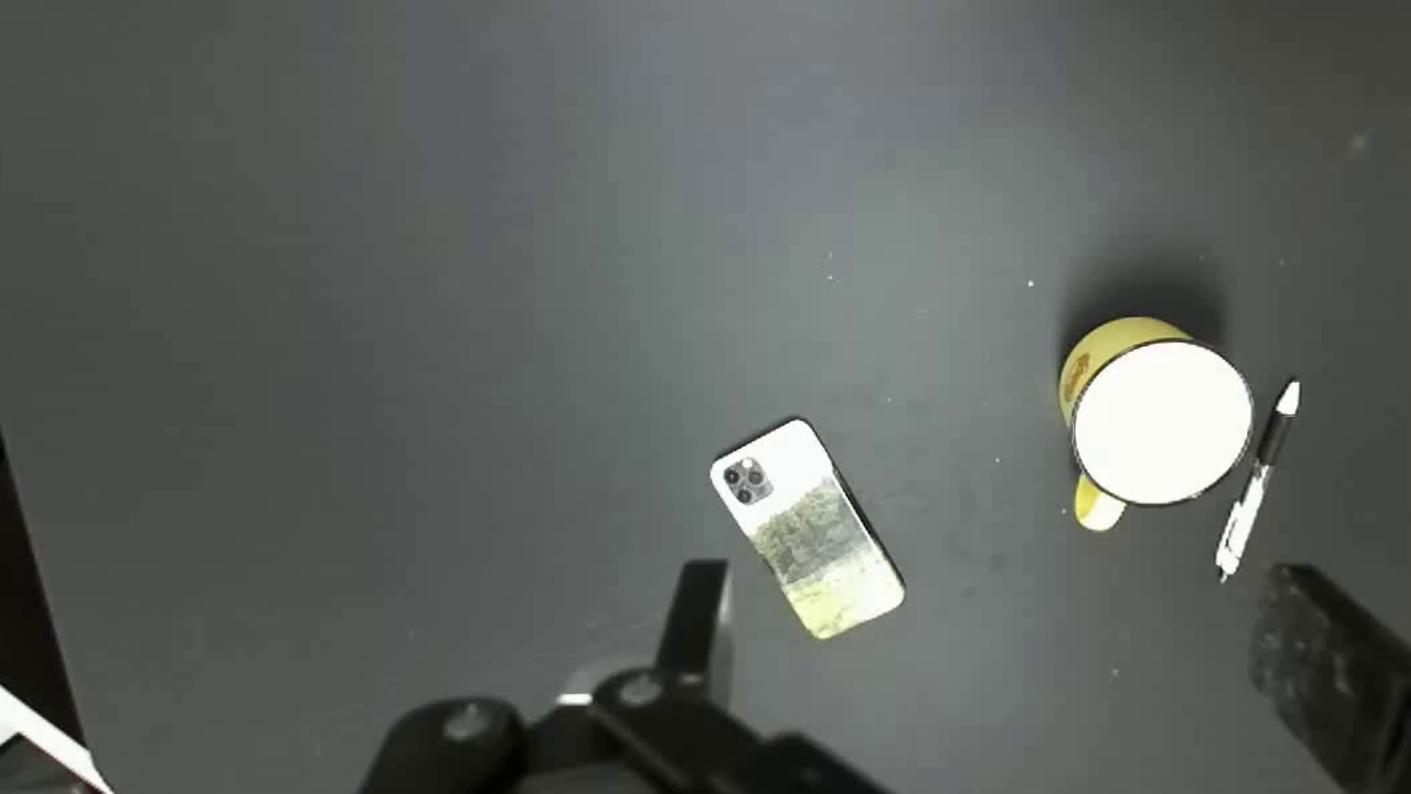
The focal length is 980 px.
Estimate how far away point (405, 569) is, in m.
0.699
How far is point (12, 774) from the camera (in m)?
1.188
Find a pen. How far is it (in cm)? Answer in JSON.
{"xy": [1258, 480], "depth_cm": 62.3}
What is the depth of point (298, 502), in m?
0.685
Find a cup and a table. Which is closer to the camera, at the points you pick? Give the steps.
Cup: pixel (1157, 420), depth ≈ 52.6 cm
Table: pixel (463, 267), depth ≈ 61.3 cm
Comparison: 52.6 < 61.3
Answer: cup
